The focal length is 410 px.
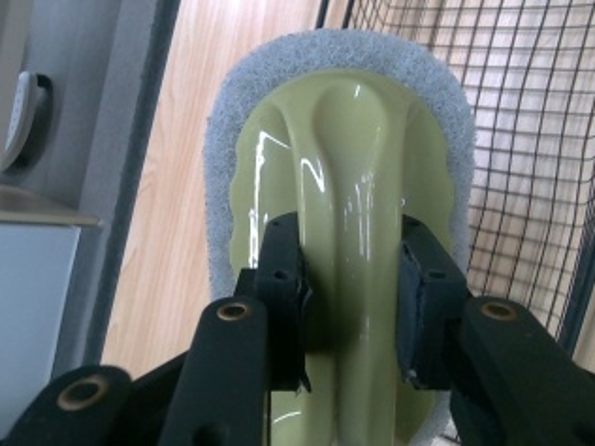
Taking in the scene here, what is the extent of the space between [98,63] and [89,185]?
450 millimetres

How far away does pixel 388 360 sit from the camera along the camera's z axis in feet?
0.288

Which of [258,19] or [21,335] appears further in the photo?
[21,335]

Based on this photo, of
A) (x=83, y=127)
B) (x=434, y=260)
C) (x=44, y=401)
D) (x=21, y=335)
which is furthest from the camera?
(x=83, y=127)

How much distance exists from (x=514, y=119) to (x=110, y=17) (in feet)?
5.307

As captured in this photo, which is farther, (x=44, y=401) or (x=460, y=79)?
(x=460, y=79)

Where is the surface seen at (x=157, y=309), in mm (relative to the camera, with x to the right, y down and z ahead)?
(-142, 88, 413)

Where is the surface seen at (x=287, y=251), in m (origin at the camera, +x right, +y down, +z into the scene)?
(-0.002, 0.006, 0.086)

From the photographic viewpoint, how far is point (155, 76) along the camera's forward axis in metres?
1.340

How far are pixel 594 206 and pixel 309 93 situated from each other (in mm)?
220

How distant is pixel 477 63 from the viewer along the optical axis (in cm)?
26.6

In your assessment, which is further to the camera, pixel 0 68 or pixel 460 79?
pixel 0 68

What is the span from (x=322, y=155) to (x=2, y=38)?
1.400m

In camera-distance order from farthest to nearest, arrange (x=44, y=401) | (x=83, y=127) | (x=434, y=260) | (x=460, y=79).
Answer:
(x=83, y=127)
(x=460, y=79)
(x=434, y=260)
(x=44, y=401)

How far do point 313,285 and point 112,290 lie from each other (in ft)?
5.032

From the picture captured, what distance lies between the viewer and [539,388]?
0.054 meters

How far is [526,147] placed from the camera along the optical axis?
0.249 m

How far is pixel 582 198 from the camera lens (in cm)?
23.4

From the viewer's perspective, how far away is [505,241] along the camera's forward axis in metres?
0.253

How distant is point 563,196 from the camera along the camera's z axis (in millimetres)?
238

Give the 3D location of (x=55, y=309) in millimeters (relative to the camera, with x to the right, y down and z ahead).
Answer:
(-845, 303, 1424)

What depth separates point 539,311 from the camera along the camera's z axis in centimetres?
24.2

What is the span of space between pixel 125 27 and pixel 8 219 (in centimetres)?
75.4
